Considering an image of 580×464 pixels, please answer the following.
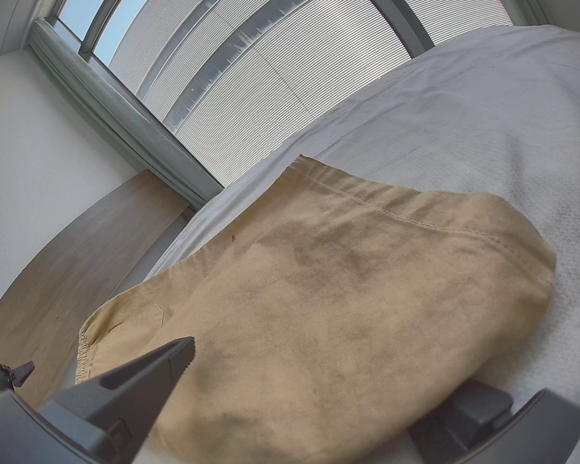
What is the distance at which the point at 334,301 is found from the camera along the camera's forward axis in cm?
8.2

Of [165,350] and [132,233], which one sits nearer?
[165,350]

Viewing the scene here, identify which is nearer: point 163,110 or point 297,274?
point 297,274

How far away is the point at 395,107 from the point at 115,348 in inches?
20.12

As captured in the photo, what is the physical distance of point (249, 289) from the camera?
0.397 ft

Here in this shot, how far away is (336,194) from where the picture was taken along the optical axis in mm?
151

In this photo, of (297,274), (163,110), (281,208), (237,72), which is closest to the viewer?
(297,274)

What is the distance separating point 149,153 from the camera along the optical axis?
3.189 ft

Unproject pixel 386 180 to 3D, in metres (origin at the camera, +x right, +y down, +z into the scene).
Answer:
(0.073, -0.039, 0.137)

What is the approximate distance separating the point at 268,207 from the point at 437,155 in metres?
0.17

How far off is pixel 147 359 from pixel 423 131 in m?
0.25

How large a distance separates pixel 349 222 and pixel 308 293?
0.155 ft

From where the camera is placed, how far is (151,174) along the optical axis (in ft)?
3.51

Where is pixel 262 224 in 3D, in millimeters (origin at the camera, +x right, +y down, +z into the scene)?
(-30, -8, 211)

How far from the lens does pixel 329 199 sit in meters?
0.15

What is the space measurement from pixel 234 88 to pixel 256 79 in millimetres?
128

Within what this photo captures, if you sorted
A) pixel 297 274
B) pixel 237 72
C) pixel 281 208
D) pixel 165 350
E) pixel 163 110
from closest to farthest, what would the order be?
pixel 165 350, pixel 297 274, pixel 281 208, pixel 237 72, pixel 163 110

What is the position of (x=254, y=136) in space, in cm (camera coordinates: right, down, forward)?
(-19.4, -53.4, 101.6)

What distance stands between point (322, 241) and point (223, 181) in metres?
1.21

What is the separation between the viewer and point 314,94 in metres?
0.86

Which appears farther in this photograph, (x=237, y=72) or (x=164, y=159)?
(x=164, y=159)

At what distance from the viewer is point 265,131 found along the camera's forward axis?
994 mm

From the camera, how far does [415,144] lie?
142mm
